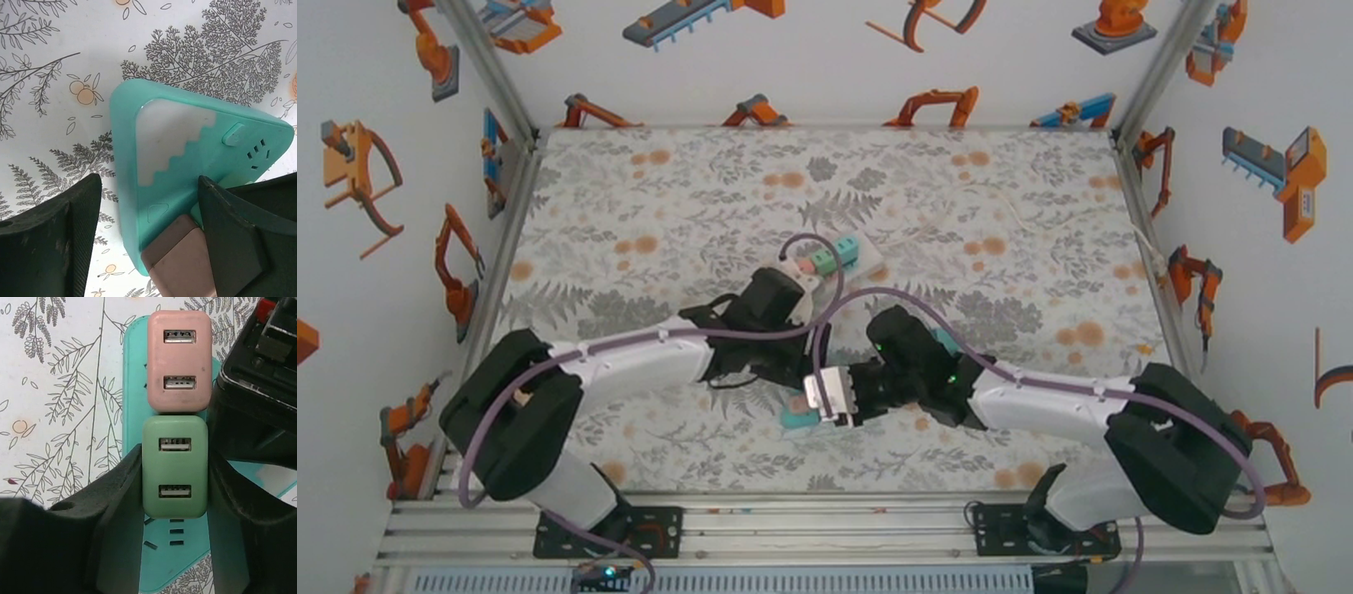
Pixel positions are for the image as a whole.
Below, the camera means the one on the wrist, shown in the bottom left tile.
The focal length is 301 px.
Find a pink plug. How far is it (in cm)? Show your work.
Location: (179, 357)
Opposite edges: (179, 310), (179, 411)
Size in the image = 411 - 310 = 101 px
True size: about 3.9 cm
Distance from the camera = focal length * true size / size in the image = 301 * 3.9 / 101 = 11.6 cm
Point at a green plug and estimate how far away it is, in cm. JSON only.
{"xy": [175, 465], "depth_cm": 11.5}
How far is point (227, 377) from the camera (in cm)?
9.2
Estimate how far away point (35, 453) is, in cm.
17.0
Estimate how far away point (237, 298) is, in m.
0.22
